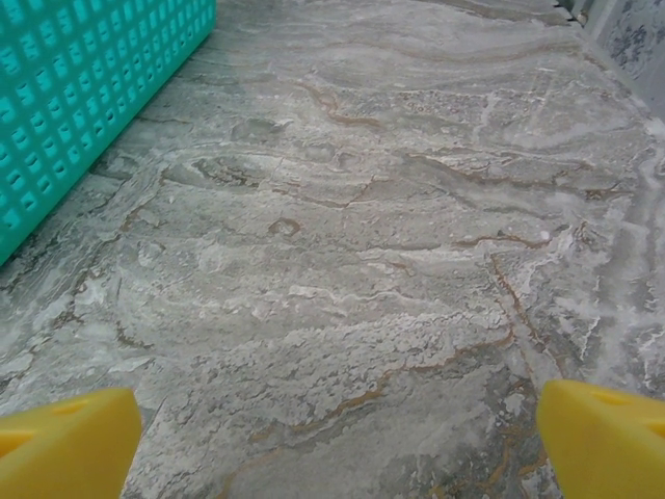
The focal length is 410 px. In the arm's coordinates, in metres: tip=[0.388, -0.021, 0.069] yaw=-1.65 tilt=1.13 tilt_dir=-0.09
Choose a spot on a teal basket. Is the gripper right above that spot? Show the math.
Teal basket: pixel (86, 61)
Spot straight below the gripper: (336, 457)
Error right in the picture ≈ -0.110 m
Error up in the picture ≈ 0.149 m
Picture right, in the arm's axes = (cos(yaw), sin(yaw)) = (cos(-1.65), sin(-1.65)) = (-0.079, -0.997)
Picture up, in the arm's axes = (-sin(yaw), cos(yaw)) = (0.997, -0.079)
Move = error right · picture right + error up · picture up = -0.110 · (-0.079, -0.997) + 0.149 · (0.997, -0.079) = (0.157, 0.098) m
Goal = tip + move = (0.388, -0.021) + (0.157, 0.098) = (0.545, 0.077) m
Length of the move = √(0.157² + 0.098²) = 0.185 m
Lined up (within 0.02 m)? 0.185 ≥ 0.02, so no
